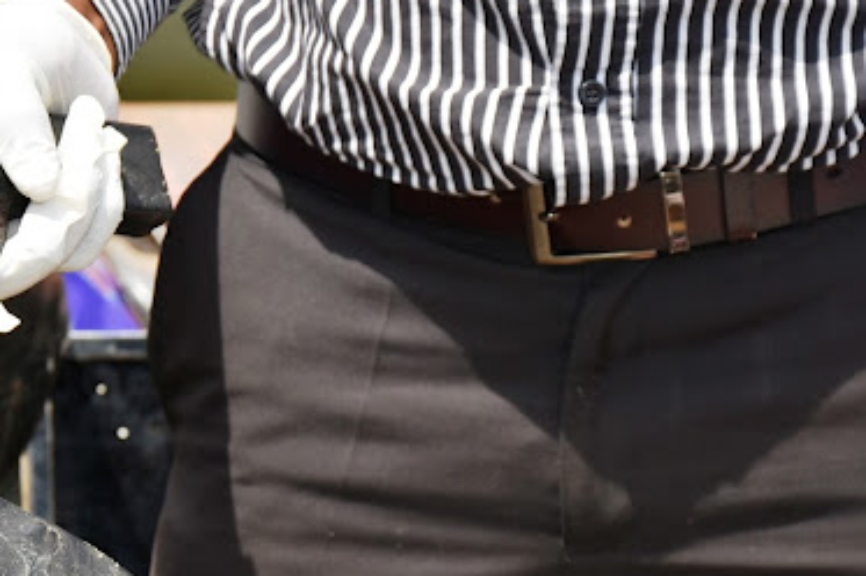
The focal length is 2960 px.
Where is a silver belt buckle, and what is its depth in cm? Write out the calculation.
Position in the image: (546, 238)
Opposite edges: (528, 219), (641, 261)
Apparent size = sqrt((641 - 528)^2 + (261 - 219)^2) = 121 px
Physical size ≈ 5.2 cm
Distance = focal length * physical size / apparent size = 2960 * 5.2 / 121 = 127.2 cm
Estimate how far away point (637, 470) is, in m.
1.26
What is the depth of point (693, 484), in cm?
126.6
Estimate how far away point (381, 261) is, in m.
1.31
